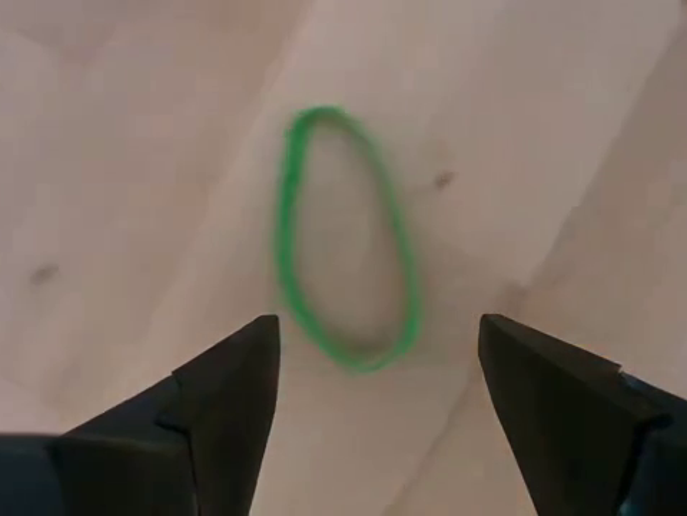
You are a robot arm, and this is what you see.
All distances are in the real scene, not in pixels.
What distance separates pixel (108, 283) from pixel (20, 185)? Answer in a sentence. That's roughly 0.036 m.
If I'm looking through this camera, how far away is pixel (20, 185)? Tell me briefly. Around 0.127 m.
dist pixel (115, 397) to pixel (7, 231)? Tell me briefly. ~0.056 m
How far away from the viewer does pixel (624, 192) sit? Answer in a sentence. It's roughly 0.130 m from the lens.
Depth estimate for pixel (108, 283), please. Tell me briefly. Looks like 0.129 m.
